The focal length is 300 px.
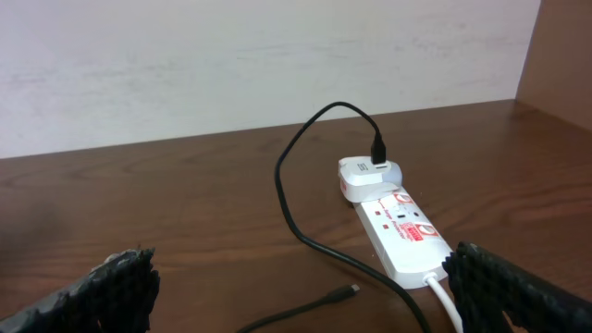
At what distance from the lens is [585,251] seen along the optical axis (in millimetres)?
298

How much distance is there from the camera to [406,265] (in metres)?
0.269

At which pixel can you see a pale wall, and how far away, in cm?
(259, 55), 55.5 cm

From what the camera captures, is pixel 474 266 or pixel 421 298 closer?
pixel 474 266

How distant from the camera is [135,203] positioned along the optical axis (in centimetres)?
42.7

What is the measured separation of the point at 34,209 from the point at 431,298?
533 millimetres

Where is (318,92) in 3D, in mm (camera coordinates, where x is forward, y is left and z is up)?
(604, -52, 145)

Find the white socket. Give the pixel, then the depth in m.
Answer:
[406,230], 0.303 m

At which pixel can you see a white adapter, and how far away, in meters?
(364, 176), 0.342 meters

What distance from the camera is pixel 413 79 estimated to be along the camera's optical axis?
0.617m

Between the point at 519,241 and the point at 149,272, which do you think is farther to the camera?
the point at 519,241

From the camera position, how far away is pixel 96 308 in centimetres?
6.9

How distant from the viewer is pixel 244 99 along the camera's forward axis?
59.1 cm

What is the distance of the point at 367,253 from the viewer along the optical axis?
1.040ft

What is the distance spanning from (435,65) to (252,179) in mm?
445

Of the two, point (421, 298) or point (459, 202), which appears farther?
point (459, 202)

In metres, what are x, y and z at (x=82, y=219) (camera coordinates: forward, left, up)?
(0.405, 0.286, -0.074)

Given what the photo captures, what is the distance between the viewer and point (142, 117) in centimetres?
58.1

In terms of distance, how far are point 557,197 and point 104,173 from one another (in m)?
0.671

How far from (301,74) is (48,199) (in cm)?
46.9
